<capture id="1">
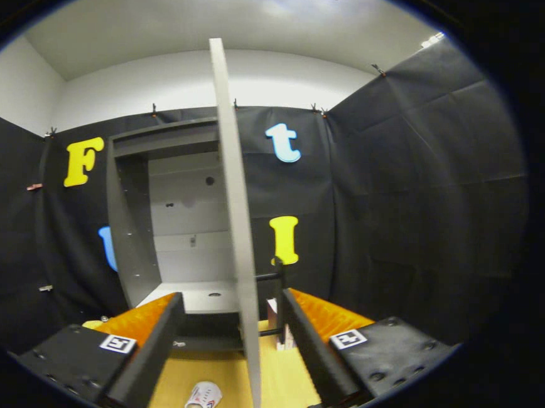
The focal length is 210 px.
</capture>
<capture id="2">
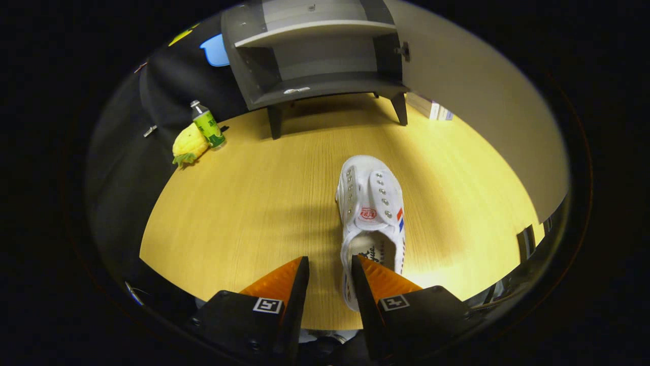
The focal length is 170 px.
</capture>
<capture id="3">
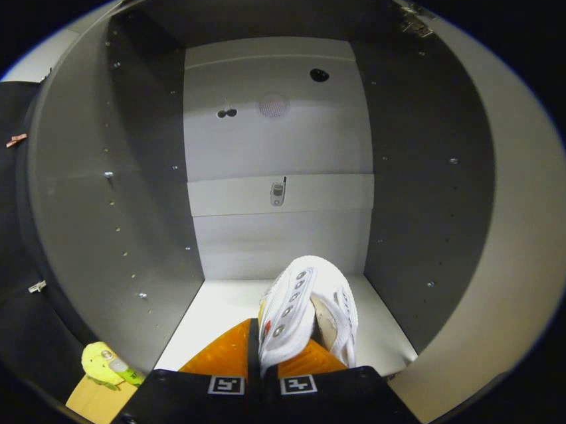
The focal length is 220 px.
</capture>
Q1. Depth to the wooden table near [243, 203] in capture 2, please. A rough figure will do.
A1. 282 mm.

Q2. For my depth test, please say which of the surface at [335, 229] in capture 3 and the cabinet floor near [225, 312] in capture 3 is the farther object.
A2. The surface at [335, 229] in capture 3.

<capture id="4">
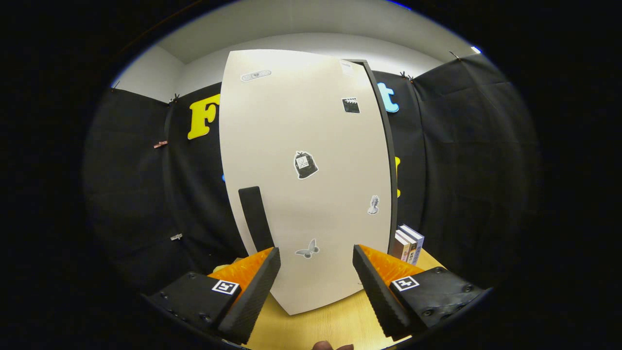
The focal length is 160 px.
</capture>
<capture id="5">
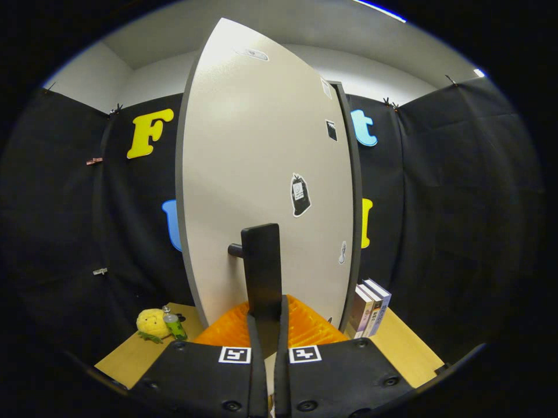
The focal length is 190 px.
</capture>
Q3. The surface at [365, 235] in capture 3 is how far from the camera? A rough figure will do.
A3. 397 mm.

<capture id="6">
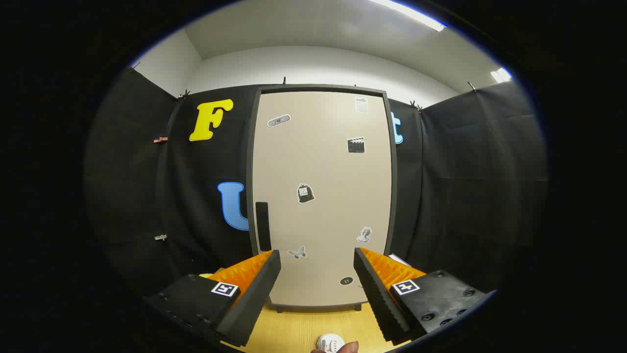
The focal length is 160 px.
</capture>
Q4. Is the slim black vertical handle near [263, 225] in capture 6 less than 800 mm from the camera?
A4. Yes.

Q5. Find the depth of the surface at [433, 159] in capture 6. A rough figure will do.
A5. 908 mm.

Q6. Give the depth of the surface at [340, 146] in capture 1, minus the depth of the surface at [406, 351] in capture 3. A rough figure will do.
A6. 970 mm.

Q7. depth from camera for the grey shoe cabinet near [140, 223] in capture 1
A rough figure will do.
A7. 615 mm.

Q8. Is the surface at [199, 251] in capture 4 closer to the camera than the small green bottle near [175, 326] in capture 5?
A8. No.

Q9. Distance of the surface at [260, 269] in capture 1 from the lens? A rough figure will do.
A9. 1037 mm.

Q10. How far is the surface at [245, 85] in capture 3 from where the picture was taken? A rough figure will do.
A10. 328 mm.

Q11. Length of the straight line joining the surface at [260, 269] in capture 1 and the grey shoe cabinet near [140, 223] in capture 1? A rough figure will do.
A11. 666 mm.

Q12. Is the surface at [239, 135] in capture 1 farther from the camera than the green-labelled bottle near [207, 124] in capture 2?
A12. Yes.

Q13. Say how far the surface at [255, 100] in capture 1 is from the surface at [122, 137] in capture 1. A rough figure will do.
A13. 945 mm.

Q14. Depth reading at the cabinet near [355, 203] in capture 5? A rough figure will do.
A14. 388 mm.

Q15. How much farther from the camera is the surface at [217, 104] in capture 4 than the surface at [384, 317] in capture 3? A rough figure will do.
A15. 459 mm.

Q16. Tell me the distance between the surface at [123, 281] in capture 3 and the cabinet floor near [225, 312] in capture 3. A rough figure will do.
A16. 185 mm.

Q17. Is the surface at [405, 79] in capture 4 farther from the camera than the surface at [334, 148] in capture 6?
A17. Yes.

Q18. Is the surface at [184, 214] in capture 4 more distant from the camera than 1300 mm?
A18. No.

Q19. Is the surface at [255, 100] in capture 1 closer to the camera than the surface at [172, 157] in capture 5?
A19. No.

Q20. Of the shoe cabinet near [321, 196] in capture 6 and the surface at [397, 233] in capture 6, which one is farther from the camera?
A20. The surface at [397, 233] in capture 6.

